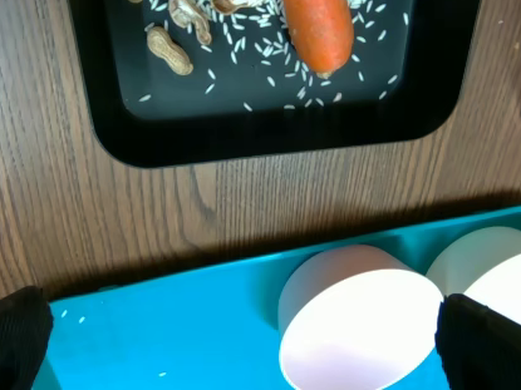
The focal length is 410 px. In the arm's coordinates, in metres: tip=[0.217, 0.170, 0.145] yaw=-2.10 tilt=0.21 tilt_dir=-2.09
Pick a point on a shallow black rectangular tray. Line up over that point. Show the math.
Shallow black rectangular tray: at (191, 131)
Going straight down, the gripper lands at: (186, 109)
Offset right in the image ≈ 0.002 m
Offset up in the image ≈ -0.011 m
Image right, in the arm's axes = (cos(yaw), sin(yaw)) = (cos(-2.10), sin(-2.10)) = (-0.505, -0.863)
Image up, in the arm's axes = (-sin(yaw), cos(yaw)) = (0.863, -0.505)
Move = offset right · image right + offset up · image up = 0.002 · (-0.505, -0.863) + (-0.011) · (0.863, -0.505) = (-0.011, 0.004) m
Goal = tip + move = (0.217, 0.170) + (-0.011, 0.004) = (0.206, 0.174) m
Distance to move = √((-0.011)² + 0.004²) = 0.012 m
Lined up before moving (within 0.02 m)? 0.012 < 0.02, so yes
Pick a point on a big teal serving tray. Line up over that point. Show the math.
Big teal serving tray: at (175, 331)
Going straight down, the gripper lands at: (186, 109)
Offset right in the image ≈ -0.018 m
Offset up in the image ≈ -0.170 m
Image right, in the arm's axes = (cos(yaw), sin(yaw)) = (cos(-2.10), sin(-2.10)) = (-0.505, -0.863)
Image up, in the arm's axes = (-sin(yaw), cos(yaw)) = (0.863, -0.505)
Move = offset right · image right + offset up · image up = -0.018 · (-0.505, -0.863) + (-0.170) · (0.863, -0.505) = (-0.138, 0.101) m
Goal = tip + move = (0.217, 0.170) + (-0.138, 0.101) = (0.079, 0.271) m
Distance to move = √((-0.138)² + 0.101²) = 0.171 m
Lined up before moving (within 0.02 m)? 0.171 ≥ 0.02, so no
